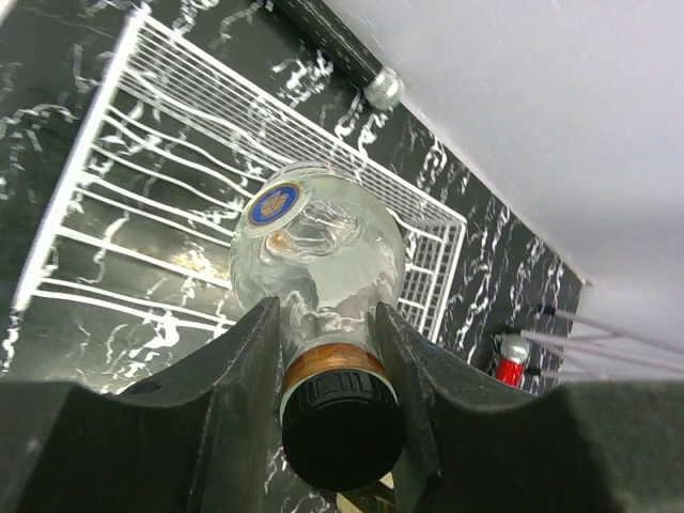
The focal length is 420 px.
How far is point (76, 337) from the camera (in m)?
0.386
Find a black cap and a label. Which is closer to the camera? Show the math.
Black cap: pixel (343, 421), depth ≈ 10.3 cm
Label: pixel (274, 203), depth ≈ 17.3 cm
Depths: 10.3 < 17.3
Answer: black cap
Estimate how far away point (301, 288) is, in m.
0.152
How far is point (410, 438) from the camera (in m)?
0.085
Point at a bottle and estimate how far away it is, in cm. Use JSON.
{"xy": [316, 245], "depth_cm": 16.0}
